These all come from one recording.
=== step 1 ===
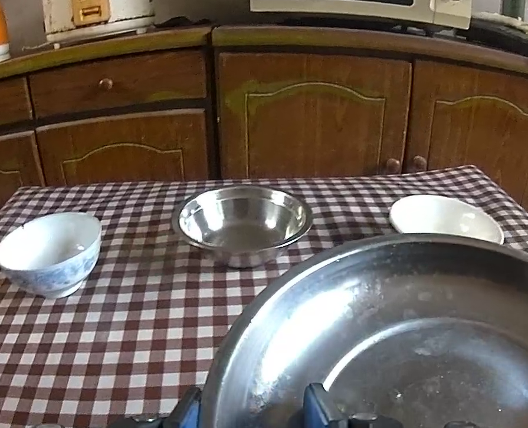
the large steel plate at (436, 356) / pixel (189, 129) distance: 0.757 m
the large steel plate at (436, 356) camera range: 0.179 m
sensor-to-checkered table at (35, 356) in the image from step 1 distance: 0.381 m
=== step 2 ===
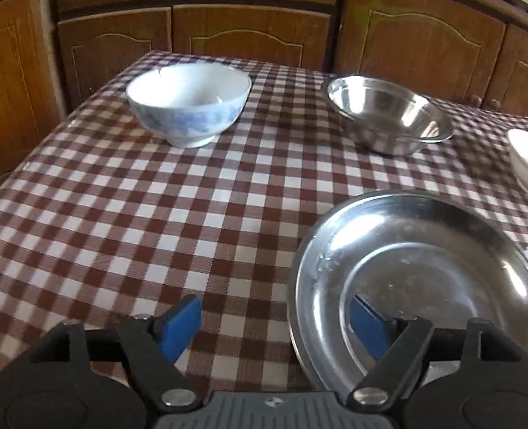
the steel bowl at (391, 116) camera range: 0.409 m
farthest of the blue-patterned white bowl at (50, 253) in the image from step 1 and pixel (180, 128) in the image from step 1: pixel (180, 128) in the image from step 1
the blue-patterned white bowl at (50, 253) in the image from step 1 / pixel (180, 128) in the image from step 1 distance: 0.435 m
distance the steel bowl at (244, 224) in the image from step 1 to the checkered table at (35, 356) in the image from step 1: 0.316 m
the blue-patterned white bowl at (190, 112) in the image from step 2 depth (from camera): 0.266 m
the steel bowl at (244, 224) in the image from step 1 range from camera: 0.586 m
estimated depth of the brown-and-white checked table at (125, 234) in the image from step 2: 0.246 m
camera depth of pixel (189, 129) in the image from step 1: 0.862 m
